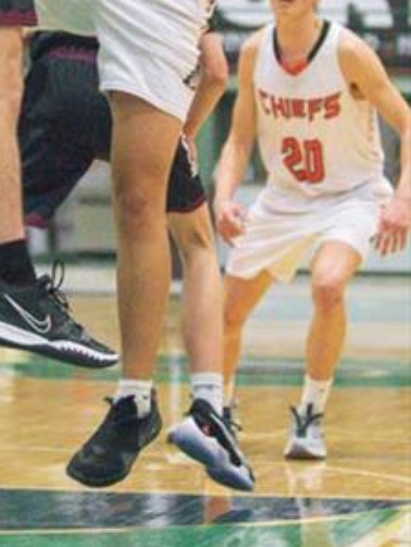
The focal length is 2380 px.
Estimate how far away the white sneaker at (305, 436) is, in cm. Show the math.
Edges: (309, 404), (309, 461)
Physical size across the view ≈ 21.8 cm
Size in pixels = 461 - 404 = 57 px
Distance from the camera = focal length · physical size / size in pixels = 2380 · 21.8 / 57 = 910.2 cm
